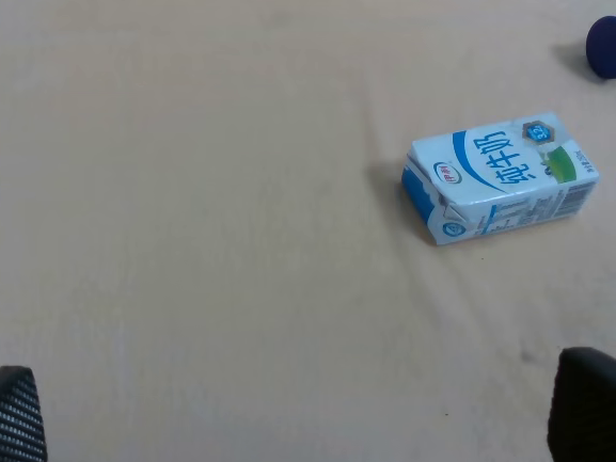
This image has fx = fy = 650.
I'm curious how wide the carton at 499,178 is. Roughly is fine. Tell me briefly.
Edge to edge, the carton at 499,178 spans 3 in.

